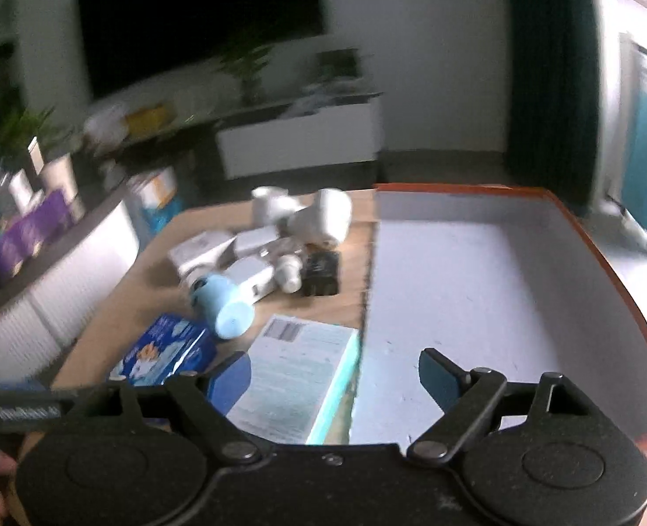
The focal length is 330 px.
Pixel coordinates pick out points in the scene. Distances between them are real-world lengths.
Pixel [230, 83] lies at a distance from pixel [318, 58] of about 0.4 m.
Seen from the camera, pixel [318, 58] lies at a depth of 1.3 m.
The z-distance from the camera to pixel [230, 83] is 1.4 m.
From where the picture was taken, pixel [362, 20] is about 1.2 m away.
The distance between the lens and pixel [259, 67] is 1.2 m.
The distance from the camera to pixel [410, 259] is 0.3 m.
